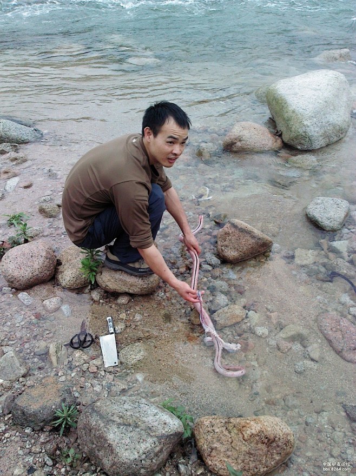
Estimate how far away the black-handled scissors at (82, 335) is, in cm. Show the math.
Edge pixels: (85, 321), (69, 346)
Real size parallel to the image plane ≈ 22.3 cm
Apparent size = √((85 − 69)² + (346 − 321)²) = 30 px
Focal length ≈ 370 px
Depth = focal length × real size ÷ apparent size = 370 × 22.3 ÷ 30 = 275.0 cm
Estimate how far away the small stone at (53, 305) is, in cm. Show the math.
Edge pixels: (42, 304), (61, 303)
Real size parallel to the image plane ≈ 16.3 cm
Apparent size = √((61 − 42)² + (304 − 303)²) = 19 px
Depth = focal length × real size ÷ apparent size = 370 × 16.3 ÷ 19 = 317.4 cm
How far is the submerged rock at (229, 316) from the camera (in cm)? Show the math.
Edge pixels: (214, 321), (244, 309)
Real size parallel to the image plane ≈ 27.5 cm
Apparent size = √((244 − 214)² + (321 − 309)²) = 32 px
Depth = focal length × real size ÷ apparent size = 370 × 27.5 ÷ 32 = 318.0 cm
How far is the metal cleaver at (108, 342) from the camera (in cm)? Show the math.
Edge pixels: (107, 317), (114, 366)
Real size parallel to the image plane ≈ 37.3 cm
Apparent size = √((114 − 107)² + (366 − 317)²) = 49 px
Depth = focal length × real size ÷ apparent size = 370 × 37.3 ÷ 49 = 281.7 cm
